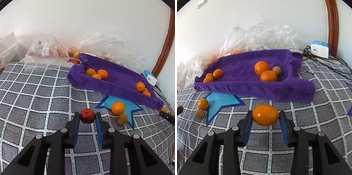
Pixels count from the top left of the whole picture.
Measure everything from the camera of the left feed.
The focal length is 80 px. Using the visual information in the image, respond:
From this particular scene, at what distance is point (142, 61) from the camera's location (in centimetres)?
41.2

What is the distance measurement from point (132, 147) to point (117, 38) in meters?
0.546

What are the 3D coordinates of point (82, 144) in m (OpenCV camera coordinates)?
(-0.008, 0.091, 0.111)

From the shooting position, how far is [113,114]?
0.179m

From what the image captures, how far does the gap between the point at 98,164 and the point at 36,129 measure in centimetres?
11.6

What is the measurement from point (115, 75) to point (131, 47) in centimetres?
32.5

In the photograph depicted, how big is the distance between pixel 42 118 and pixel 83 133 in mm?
79

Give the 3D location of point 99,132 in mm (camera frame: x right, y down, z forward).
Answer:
(13, 49, 81)

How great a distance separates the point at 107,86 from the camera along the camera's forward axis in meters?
0.216

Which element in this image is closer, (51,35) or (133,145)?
(133,145)

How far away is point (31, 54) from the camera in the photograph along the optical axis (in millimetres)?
237

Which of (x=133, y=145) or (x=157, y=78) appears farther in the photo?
(x=157, y=78)

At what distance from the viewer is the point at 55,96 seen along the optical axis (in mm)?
171

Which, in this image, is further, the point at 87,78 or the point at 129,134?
the point at 87,78

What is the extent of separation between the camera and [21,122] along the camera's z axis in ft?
0.336

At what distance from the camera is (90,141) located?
117 millimetres

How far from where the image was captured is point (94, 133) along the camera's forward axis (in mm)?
132
